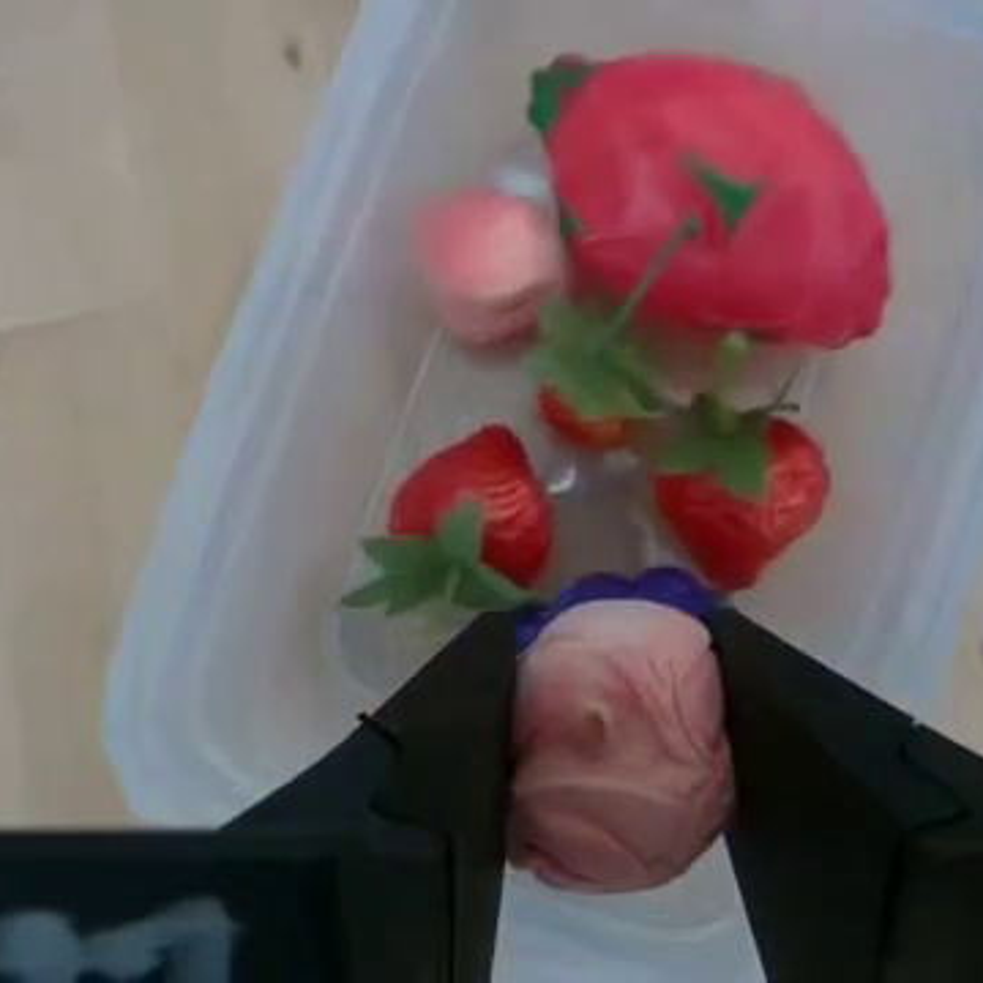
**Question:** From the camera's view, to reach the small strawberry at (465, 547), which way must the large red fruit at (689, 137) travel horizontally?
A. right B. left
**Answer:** B

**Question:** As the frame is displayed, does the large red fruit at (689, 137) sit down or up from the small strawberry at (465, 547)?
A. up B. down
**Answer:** A

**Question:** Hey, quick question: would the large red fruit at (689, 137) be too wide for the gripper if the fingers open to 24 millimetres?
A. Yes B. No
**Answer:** A

